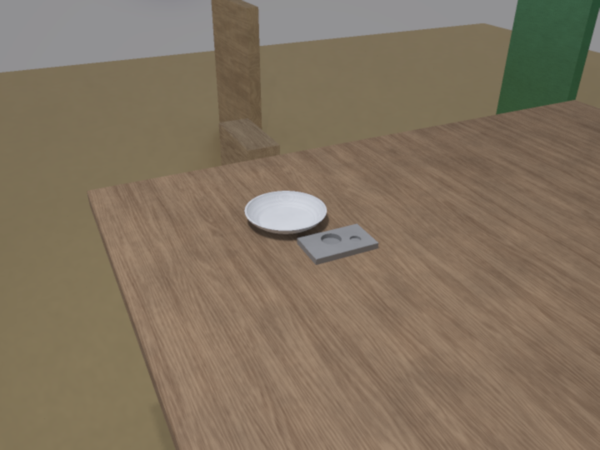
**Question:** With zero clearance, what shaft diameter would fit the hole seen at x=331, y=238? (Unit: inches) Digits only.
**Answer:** 1

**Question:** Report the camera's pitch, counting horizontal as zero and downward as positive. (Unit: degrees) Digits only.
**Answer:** 30

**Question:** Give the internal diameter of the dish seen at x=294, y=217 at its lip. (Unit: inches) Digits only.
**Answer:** 4

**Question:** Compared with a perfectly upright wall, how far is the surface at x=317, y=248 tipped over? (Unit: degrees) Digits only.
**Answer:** 90

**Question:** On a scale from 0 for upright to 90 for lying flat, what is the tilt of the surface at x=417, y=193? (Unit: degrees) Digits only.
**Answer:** 90

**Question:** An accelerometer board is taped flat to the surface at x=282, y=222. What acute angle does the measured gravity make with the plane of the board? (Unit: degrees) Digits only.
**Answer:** 90

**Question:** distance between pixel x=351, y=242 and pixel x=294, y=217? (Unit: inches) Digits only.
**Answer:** 4

